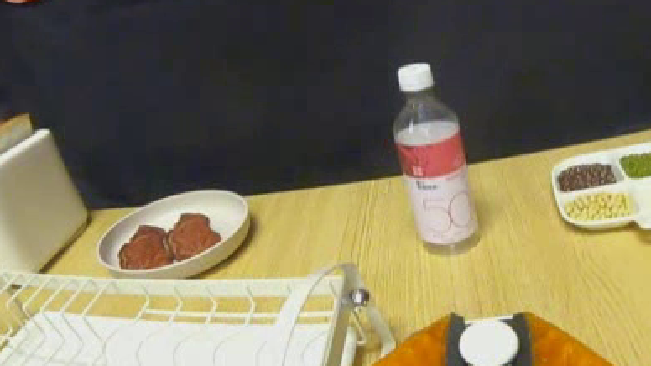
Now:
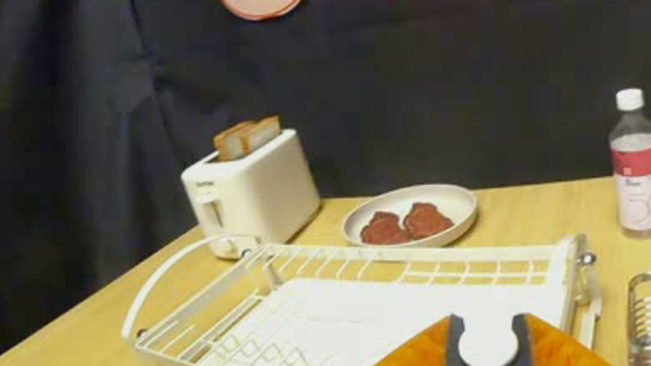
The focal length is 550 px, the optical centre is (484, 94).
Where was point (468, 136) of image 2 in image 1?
[248, 130]
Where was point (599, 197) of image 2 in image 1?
[396, 202]
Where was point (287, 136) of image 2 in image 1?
[39, 138]
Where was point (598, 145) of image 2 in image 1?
[386, 137]
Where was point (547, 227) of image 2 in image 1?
[333, 242]
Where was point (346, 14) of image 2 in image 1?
out of view
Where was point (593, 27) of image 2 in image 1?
out of view
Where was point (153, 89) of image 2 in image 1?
out of view
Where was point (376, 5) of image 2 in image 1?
out of view
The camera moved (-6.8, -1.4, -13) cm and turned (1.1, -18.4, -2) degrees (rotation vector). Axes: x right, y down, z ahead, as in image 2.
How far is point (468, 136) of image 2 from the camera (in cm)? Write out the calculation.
Match in image 1: (248, 130)
Lens distortion: too large to triangulate
Depth ≈ 92.7 cm
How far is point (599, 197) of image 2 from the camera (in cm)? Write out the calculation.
Match in image 1: (396, 202)
Lens distortion: too large to triangulate
Depth ≈ 72.7 cm
